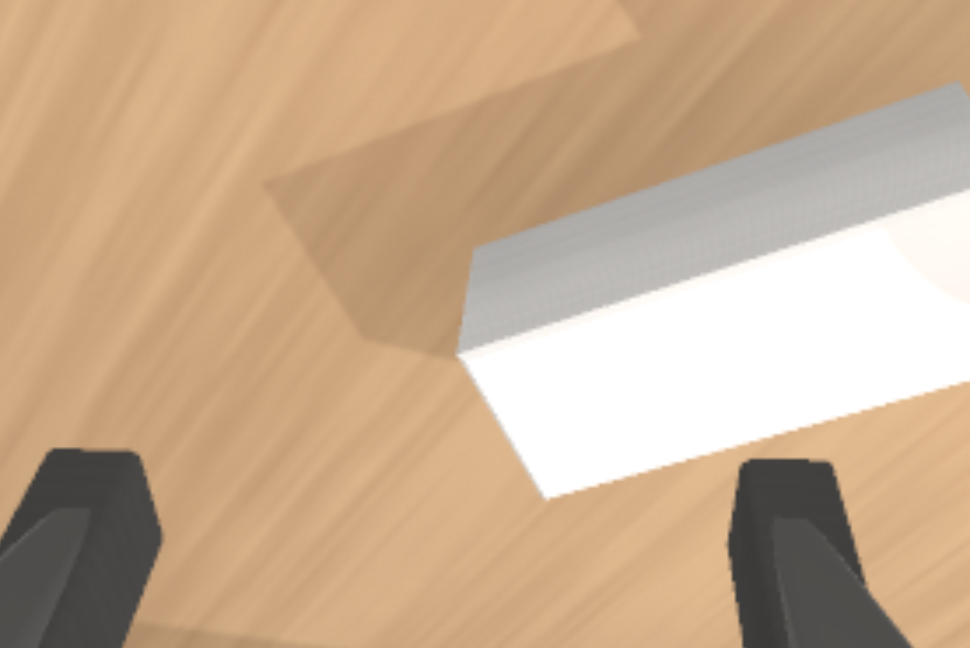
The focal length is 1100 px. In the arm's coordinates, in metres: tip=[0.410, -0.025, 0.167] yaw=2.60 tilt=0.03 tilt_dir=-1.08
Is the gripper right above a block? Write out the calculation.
Block: at (758, 295)
Where the gripper would land: (504, 98)
Gap right in the picture ≈ 0.041 m
Gap up in the picture ≈ -0.016 m
Picture right, in the arm's axes = (cos(yaw), sin(yaw)) = (cos(2.60), sin(2.60)) = (-0.857, 0.516)
Picture up, in the arm's axes = (-sin(yaw), cos(yaw)) = (-0.516, -0.857)
Move = gap right × picture right + gap up × picture up = 0.041 × (-0.857, 0.516) + (-0.016) × (-0.516, -0.857) = (-0.027, 0.035) m
Goal = tip + move = (0.410, -0.025) + (-0.027, 0.035) = (0.383, 0.010) m
Distance to move = √((-0.027)² + 0.035²) = 0.044 m
Lined up (within 0.02 m)? 0.044 ≥ 0.02, so no
